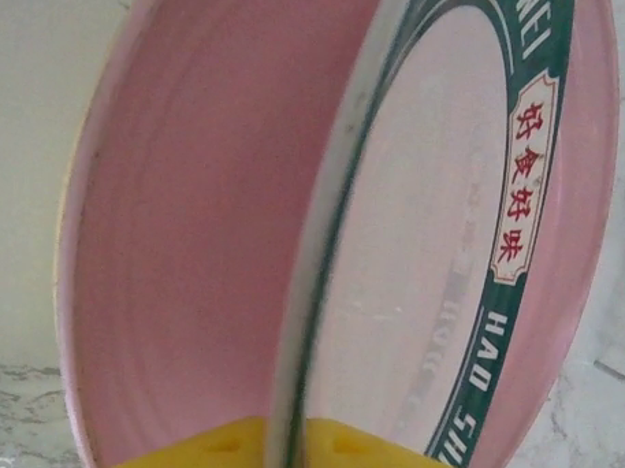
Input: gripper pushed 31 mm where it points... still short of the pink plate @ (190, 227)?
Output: yes
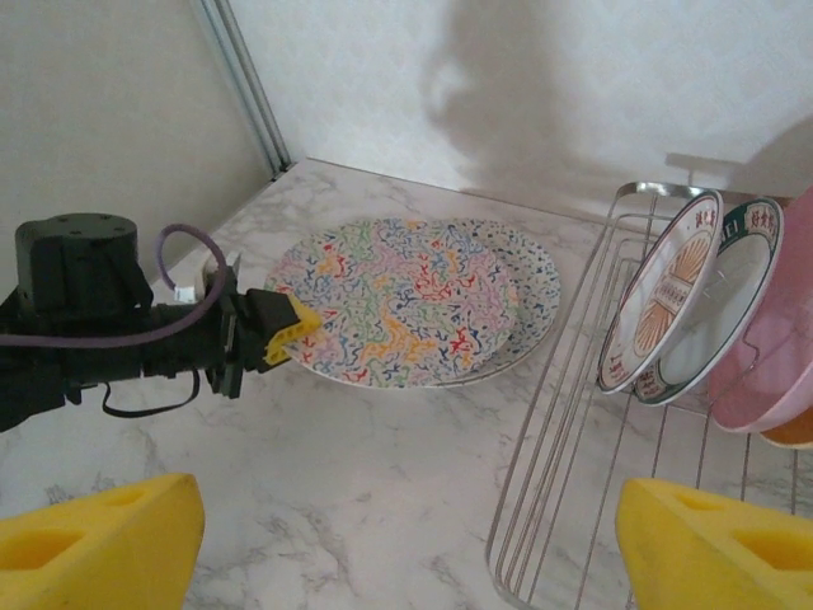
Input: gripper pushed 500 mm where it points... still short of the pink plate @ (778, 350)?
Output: no
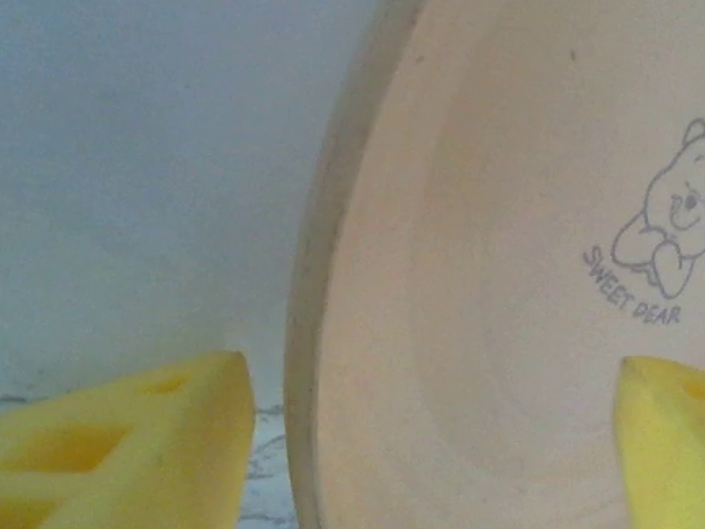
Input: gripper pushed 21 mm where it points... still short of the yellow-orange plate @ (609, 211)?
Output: yes
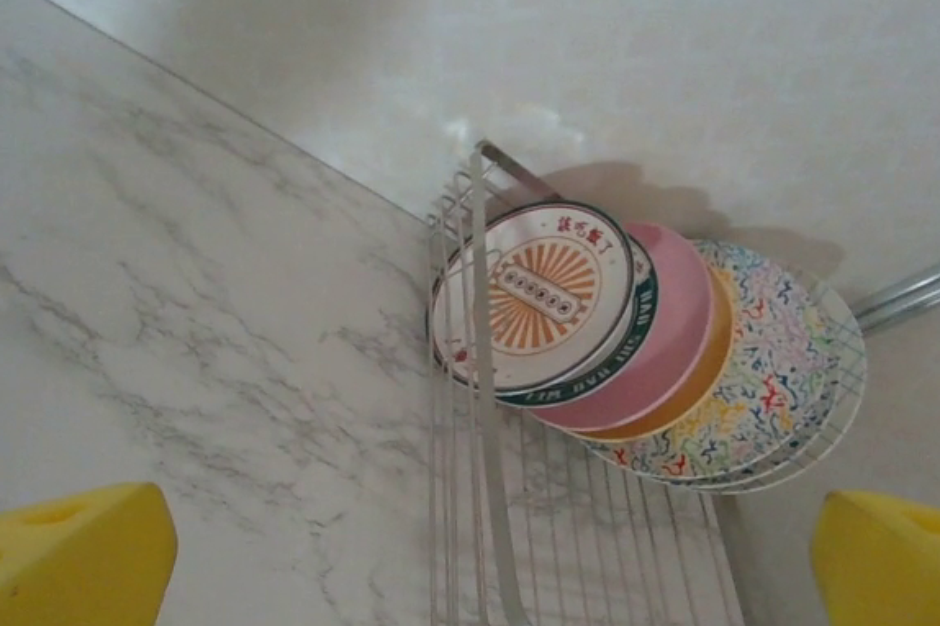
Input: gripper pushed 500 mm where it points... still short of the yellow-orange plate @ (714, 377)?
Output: no
